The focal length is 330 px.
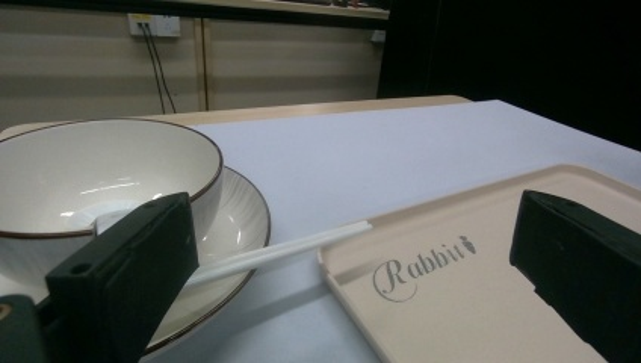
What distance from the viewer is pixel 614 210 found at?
0.331m

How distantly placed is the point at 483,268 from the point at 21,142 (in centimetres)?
29.3

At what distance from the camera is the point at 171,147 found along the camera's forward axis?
0.696ft

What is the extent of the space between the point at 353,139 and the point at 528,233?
33.1 centimetres

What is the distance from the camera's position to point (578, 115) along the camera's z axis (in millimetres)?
969

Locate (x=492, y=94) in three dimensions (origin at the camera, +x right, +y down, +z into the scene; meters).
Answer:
(0.649, -0.324, 1.223)

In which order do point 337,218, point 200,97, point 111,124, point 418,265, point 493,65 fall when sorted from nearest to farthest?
point 111,124 < point 418,265 < point 337,218 < point 493,65 < point 200,97

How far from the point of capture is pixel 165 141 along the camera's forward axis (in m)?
0.211

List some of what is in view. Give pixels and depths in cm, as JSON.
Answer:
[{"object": "bowl", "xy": [97, 174], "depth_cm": 20.3}]

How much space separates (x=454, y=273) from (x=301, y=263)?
10.6 cm

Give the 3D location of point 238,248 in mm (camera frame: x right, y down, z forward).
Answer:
(-52, 44, 209)

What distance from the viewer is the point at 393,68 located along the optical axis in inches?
59.01

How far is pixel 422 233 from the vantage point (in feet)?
0.851

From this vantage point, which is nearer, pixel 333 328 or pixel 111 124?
pixel 333 328

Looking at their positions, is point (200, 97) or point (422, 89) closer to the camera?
point (200, 97)

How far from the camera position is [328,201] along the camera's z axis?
286 millimetres

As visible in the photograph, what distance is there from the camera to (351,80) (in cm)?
189.6

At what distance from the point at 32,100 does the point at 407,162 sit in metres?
1.356
